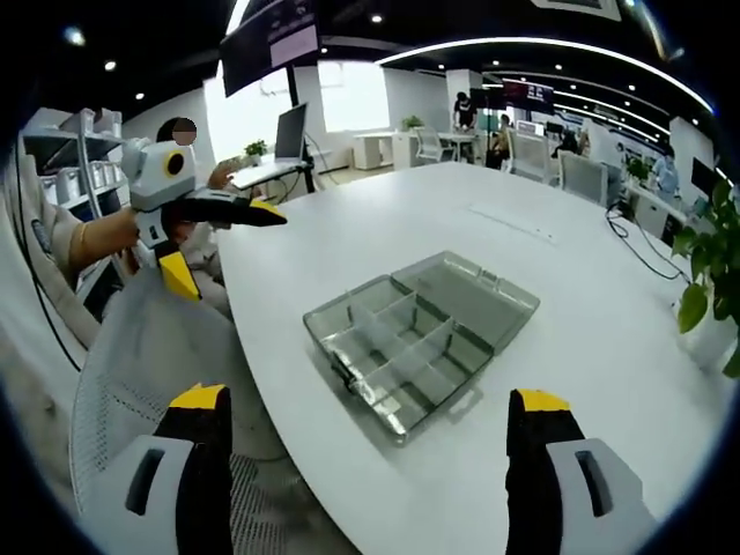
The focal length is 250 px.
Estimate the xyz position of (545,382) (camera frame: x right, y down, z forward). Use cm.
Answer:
(18.5, 10.6, 19.5)

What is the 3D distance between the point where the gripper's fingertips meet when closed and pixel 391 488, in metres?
0.106

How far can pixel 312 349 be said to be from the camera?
0.274 meters

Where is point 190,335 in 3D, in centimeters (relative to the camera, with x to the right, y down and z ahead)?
(-21.7, 6.4, 23.1)

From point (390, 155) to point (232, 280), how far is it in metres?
4.760

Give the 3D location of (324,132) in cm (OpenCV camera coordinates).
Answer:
(-95.0, -307.6, 427.0)

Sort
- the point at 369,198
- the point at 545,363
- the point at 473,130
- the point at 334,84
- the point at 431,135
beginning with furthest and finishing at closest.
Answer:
the point at 334,84 → the point at 473,130 → the point at 431,135 → the point at 369,198 → the point at 545,363

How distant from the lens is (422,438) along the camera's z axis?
7.05 inches

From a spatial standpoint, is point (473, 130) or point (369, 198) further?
point (473, 130)

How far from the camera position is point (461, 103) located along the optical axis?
10.301 feet

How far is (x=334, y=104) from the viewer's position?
160.06 inches

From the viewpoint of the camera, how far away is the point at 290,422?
0.656ft

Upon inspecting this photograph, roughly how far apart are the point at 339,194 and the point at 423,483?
0.781m

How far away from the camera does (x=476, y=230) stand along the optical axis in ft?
1.562

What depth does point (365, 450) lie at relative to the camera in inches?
6.91

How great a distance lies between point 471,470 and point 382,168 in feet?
16.449

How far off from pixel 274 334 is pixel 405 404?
0.616 ft

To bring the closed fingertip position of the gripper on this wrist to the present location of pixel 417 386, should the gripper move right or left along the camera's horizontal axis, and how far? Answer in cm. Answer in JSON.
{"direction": "right", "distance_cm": 4.2}

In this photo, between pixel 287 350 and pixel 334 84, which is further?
pixel 334 84

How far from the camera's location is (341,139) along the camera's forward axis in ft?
14.728

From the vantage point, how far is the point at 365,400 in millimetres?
173

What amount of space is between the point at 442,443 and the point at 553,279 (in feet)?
1.050

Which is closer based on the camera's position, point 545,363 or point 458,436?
point 458,436

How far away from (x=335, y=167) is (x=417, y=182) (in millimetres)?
4509

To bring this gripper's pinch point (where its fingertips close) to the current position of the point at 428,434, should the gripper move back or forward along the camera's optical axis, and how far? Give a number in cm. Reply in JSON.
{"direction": "forward", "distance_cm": 5.6}

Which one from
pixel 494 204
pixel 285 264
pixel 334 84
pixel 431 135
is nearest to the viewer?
pixel 285 264

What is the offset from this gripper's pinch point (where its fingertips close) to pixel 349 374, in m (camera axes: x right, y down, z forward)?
(-0.021, 0.013, 0.066)
